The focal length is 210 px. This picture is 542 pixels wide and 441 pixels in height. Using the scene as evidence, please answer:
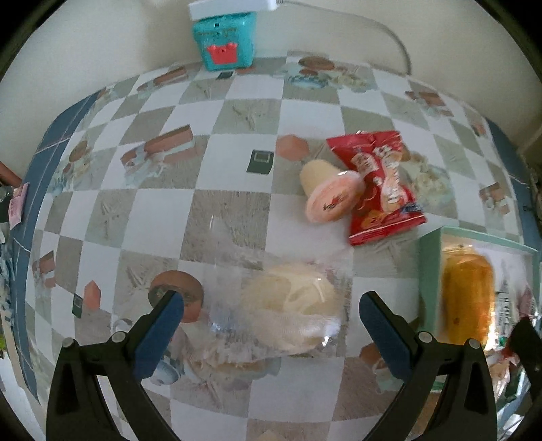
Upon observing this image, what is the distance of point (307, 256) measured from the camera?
14.9 centimetres

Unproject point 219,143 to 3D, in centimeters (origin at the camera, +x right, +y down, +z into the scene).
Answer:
(-4.8, -8.6, 18.2)

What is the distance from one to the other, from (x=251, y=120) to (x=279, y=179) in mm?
78

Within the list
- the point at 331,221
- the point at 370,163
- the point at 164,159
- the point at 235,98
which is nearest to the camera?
the point at 370,163

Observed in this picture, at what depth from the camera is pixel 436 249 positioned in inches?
4.68

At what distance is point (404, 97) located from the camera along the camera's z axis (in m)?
0.21

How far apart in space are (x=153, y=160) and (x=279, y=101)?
0.15 meters

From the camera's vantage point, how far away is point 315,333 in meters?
0.10

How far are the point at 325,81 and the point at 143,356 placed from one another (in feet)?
1.03

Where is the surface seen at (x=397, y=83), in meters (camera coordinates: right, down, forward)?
(0.196, -0.230, 0.213)

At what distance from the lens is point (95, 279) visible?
0.15 meters

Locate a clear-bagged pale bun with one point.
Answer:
[291,305]

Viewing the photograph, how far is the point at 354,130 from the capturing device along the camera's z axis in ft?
0.60

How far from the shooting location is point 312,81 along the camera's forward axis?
211 millimetres

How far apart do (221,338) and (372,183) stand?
0.15 metres

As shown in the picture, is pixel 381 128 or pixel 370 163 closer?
pixel 370 163

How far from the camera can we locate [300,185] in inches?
6.54

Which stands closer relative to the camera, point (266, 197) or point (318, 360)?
point (318, 360)

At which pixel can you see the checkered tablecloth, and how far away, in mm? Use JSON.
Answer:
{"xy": [234, 217], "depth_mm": 160}
